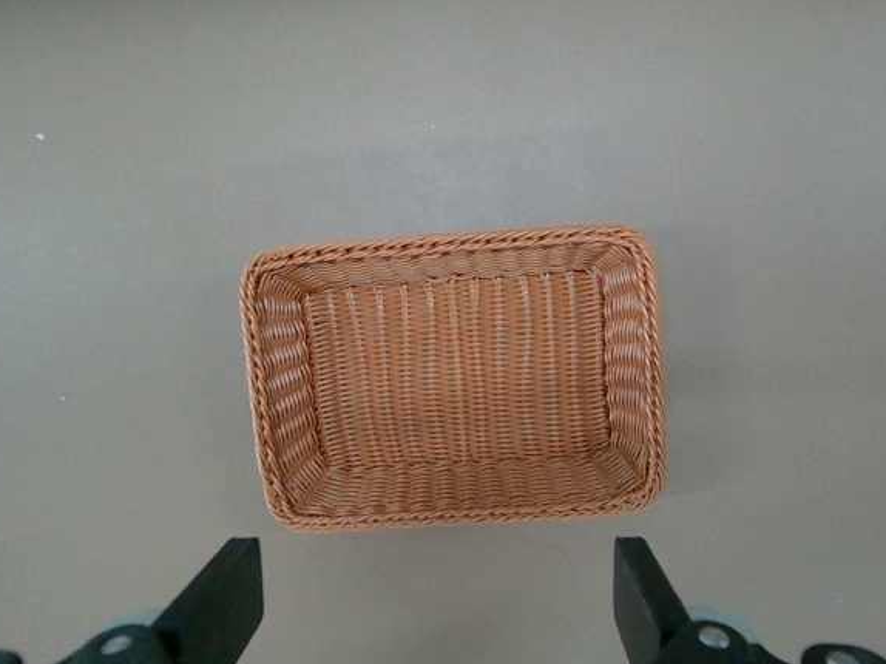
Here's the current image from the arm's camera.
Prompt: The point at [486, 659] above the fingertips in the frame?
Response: No.

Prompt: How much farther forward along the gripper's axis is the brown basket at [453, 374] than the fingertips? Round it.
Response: Still 39 cm.

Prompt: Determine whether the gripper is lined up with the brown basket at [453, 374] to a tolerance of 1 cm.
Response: No

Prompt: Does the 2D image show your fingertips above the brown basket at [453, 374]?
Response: No.

